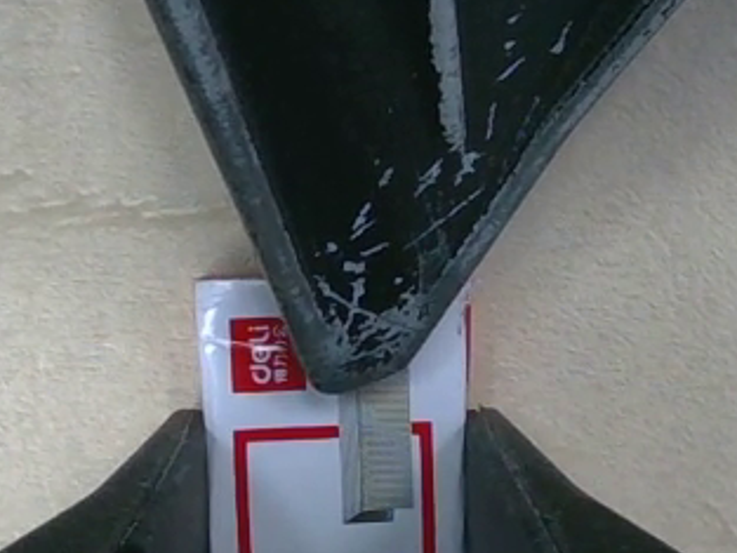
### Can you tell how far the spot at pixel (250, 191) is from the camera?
9.7 cm

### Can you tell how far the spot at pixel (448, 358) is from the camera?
14.0 cm

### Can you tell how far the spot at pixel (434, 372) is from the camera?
13.9 cm

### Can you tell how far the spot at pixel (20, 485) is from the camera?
15.1 cm

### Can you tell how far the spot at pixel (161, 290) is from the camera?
15.1 cm

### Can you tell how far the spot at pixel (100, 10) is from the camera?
14.9 cm

